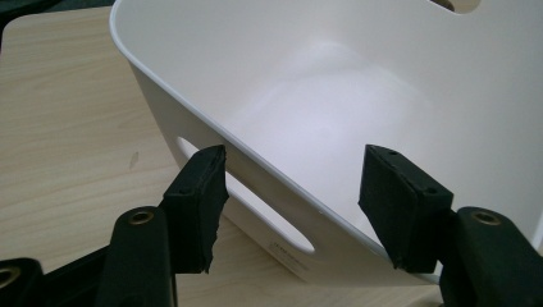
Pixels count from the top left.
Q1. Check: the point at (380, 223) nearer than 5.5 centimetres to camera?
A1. no

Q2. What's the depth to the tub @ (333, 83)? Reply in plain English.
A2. The depth of the tub @ (333, 83) is 30 centimetres.

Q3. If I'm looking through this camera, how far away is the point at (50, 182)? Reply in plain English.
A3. From the lens, the point at (50, 182) is about 23 centimetres away.

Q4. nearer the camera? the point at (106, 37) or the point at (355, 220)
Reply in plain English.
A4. Between the point at (106, 37) and the point at (355, 220), the one more in the foreground is the point at (355, 220).

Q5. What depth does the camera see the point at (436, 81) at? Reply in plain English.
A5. The z-distance from the camera to the point at (436, 81) is 29 centimetres.

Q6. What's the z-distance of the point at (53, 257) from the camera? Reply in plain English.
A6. The range from the camera to the point at (53, 257) is 20 centimetres.

